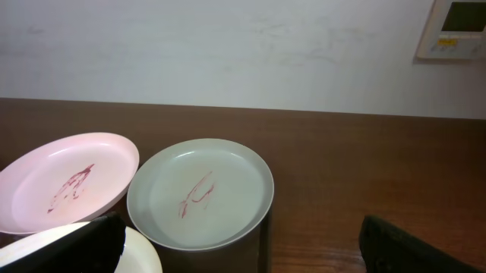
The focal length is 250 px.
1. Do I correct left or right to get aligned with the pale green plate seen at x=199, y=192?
Left.
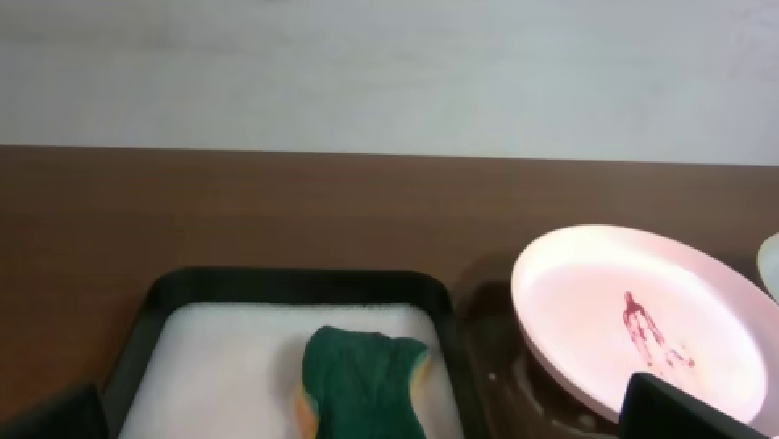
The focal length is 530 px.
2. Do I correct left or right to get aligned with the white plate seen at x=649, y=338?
Right.
